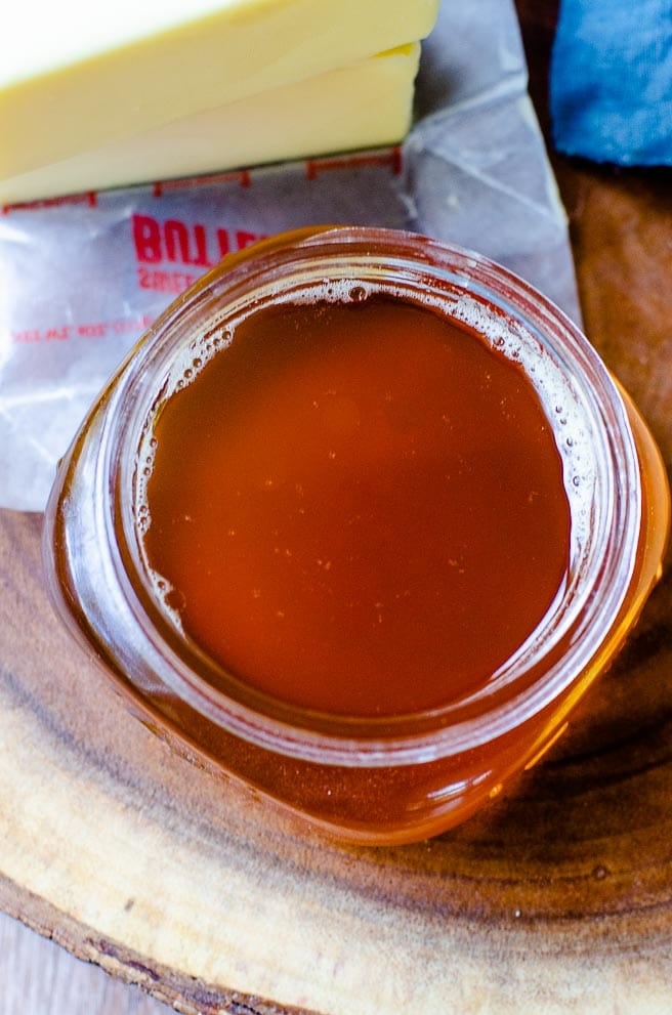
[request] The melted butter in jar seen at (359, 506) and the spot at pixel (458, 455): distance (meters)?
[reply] about 0.015m
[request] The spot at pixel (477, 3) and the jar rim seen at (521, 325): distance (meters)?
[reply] about 0.052m
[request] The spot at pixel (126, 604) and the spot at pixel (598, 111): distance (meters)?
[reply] about 0.098m
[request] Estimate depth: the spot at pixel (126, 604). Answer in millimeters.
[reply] about 203mm
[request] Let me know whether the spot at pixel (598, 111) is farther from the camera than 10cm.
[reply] yep
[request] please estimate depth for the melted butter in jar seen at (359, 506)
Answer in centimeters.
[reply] about 20.4cm
